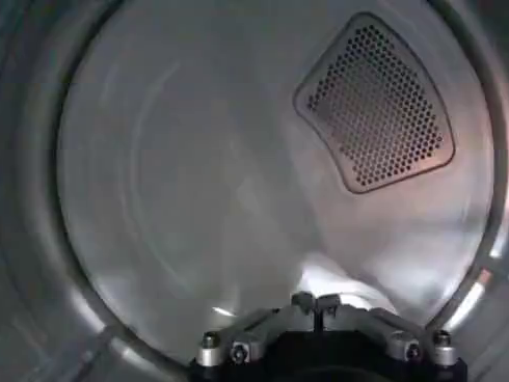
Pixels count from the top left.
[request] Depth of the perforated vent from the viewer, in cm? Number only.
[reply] 44
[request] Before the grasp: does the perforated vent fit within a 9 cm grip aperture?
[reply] Nope.
